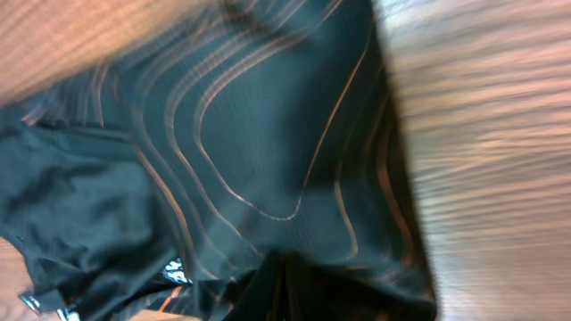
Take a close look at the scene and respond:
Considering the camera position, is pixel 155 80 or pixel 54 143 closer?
pixel 155 80

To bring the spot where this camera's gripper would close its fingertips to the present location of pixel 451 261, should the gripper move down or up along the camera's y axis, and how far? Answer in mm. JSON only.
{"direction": "down", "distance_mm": 20}

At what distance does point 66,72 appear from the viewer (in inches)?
7.29

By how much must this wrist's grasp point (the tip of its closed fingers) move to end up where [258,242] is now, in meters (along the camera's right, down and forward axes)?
(-0.015, 0.017, 0.085)

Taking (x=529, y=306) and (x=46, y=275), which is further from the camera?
(x=46, y=275)

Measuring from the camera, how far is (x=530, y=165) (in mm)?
128

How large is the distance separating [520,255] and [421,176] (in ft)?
0.206

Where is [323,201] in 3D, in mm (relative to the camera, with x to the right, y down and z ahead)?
(22, 23, 160)

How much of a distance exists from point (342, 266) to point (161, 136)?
0.132 metres

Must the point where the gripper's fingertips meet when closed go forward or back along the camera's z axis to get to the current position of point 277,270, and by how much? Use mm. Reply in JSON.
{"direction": "back", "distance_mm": 19}

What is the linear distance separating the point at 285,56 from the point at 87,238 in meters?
0.200

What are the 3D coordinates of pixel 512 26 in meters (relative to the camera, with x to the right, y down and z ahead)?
(0.092, -0.053, 0.115)

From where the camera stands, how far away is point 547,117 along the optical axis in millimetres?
121

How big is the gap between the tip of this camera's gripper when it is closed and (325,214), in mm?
71

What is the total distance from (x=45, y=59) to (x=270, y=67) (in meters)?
0.155

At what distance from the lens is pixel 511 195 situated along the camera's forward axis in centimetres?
13.5

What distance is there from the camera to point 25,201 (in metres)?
0.227

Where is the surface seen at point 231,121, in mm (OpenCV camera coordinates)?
(-28, -21, 160)

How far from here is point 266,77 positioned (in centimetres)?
14.8

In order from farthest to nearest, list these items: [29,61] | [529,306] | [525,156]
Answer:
1. [29,61]
2. [529,306]
3. [525,156]

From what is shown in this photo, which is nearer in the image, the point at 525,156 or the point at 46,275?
the point at 525,156

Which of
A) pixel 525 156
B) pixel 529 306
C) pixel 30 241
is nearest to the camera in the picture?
pixel 525 156

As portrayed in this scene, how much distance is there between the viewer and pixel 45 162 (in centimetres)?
21.1

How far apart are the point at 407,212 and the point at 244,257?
10.2 centimetres

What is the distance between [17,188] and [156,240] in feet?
0.422

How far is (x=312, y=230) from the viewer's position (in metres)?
0.166

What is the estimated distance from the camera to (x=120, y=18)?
0.162 metres
